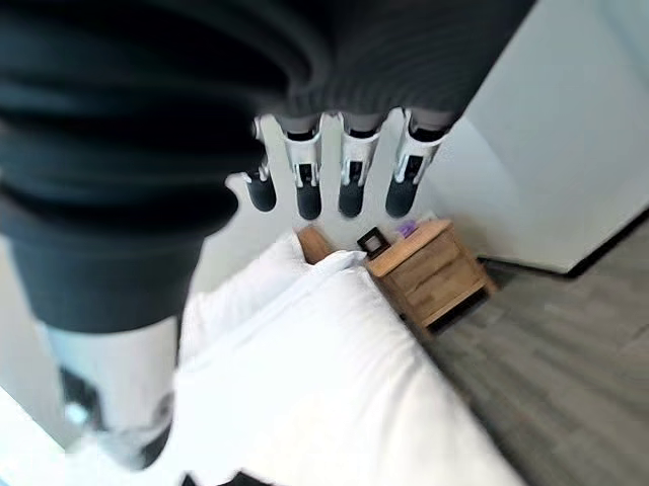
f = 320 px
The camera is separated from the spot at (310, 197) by 0.18 m.
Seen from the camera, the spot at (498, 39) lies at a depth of 0.06 m.
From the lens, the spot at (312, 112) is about 0.07 m away.
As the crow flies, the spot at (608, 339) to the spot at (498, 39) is 1.27 m.
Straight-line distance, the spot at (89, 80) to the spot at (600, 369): 1.26 m.
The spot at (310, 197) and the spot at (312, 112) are 0.11 m apart.
